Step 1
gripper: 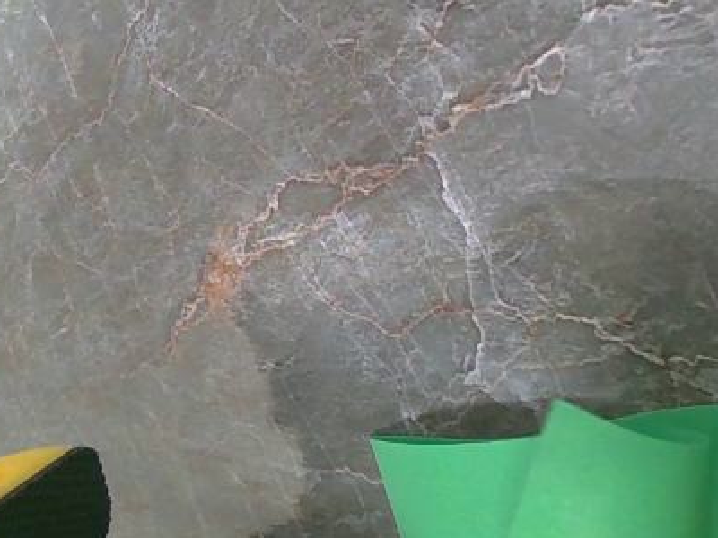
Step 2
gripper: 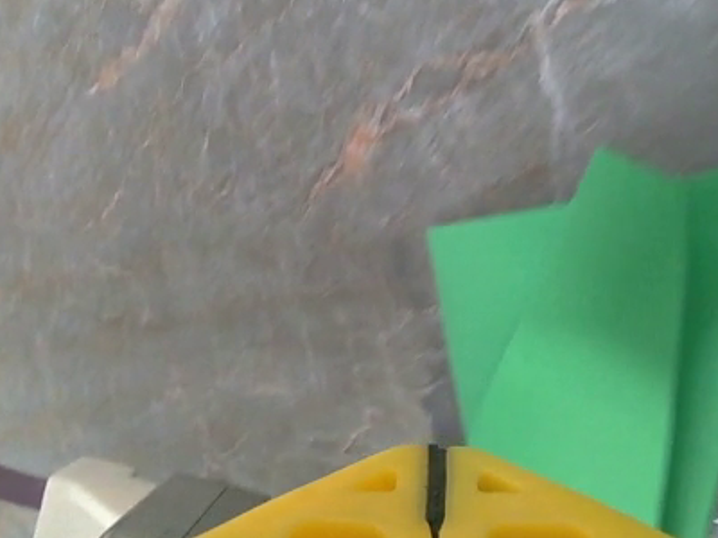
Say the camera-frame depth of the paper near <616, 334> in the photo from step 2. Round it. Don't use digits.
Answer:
thirteen centimetres
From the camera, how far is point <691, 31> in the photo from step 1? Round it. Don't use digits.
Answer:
eight centimetres
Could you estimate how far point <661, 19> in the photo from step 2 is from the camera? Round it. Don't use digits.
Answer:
eleven centimetres
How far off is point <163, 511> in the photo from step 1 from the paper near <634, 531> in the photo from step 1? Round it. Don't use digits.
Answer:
thirteen centimetres
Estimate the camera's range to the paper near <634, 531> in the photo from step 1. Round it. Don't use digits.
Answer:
ten centimetres
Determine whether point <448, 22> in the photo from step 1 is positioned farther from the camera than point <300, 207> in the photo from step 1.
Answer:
no
